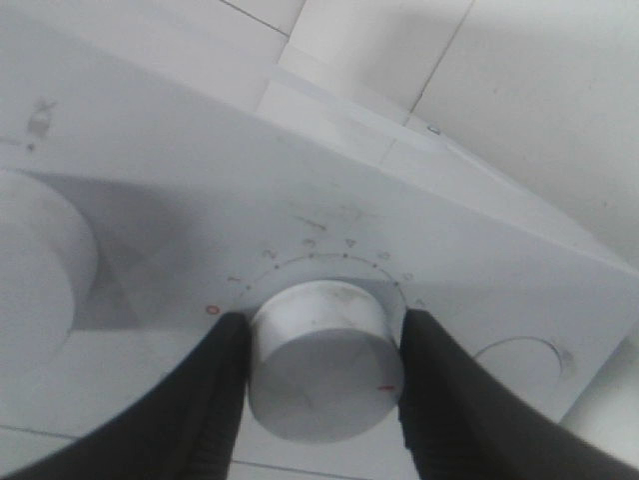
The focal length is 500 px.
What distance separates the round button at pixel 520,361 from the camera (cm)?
14.3 cm
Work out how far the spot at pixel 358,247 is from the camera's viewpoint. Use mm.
118 mm
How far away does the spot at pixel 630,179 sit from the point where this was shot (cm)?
18.8 cm
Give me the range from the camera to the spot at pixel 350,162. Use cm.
11.0 cm
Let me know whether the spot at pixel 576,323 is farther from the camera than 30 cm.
no
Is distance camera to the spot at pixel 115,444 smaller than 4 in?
yes
